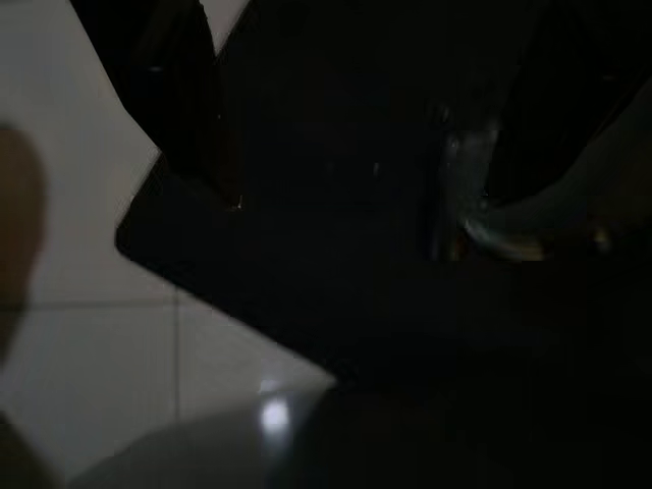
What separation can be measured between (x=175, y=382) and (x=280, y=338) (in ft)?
0.648

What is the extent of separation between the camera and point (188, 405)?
2.230 ft

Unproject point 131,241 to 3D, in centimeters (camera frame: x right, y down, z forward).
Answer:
(-33.4, -1.8, 68.7)

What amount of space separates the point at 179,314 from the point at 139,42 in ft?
2.191

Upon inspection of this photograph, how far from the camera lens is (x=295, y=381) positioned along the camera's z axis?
666 millimetres

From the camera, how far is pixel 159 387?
26.97 inches

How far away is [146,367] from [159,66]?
0.726 metres

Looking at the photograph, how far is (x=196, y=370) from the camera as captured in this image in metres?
0.677

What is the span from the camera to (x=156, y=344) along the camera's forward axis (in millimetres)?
688

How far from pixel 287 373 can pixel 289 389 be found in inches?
1.07

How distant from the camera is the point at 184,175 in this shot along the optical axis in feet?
0.298

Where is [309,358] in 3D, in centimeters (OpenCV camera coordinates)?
(-3.1, 17.0, 65.6)

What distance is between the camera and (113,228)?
712 mm

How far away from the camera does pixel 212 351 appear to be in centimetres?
67.9

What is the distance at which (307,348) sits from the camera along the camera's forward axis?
2.142ft

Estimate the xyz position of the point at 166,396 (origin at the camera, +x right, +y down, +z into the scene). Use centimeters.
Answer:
(-27.4, 24.4, 68.3)
